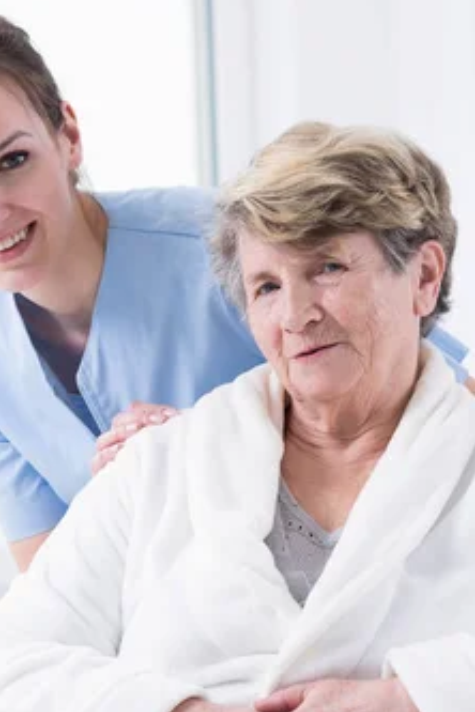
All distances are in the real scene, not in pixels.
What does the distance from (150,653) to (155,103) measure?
8.11ft

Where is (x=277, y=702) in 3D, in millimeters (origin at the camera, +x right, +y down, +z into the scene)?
(36, 319, 1491)

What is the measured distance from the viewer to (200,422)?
1785 mm

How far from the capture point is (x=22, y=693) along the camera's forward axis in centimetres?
153

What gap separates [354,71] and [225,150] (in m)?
0.35

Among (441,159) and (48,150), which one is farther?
(441,159)

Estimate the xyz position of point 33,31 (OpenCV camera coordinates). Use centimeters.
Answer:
(-46, -73, 378)

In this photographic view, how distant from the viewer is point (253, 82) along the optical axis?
3979 mm

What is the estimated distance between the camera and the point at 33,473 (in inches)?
89.1

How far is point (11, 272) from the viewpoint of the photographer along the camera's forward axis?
1.99 m

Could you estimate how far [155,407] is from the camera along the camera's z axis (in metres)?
1.94

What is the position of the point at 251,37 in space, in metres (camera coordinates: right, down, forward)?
(0.03, -0.76, 3.99)

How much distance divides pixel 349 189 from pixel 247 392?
28cm

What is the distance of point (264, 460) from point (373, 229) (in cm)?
26

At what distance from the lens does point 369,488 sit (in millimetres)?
1625

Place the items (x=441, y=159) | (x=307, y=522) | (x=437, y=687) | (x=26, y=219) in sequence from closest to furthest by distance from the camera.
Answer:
(x=437, y=687) → (x=307, y=522) → (x=26, y=219) → (x=441, y=159)

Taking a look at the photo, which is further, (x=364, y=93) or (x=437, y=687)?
(x=364, y=93)

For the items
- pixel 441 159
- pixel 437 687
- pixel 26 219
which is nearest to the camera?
pixel 437 687

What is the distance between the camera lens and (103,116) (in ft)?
12.6

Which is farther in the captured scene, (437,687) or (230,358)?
(230,358)

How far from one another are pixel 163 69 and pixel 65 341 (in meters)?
1.88

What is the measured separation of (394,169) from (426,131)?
2201mm

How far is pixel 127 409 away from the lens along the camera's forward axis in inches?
82.3
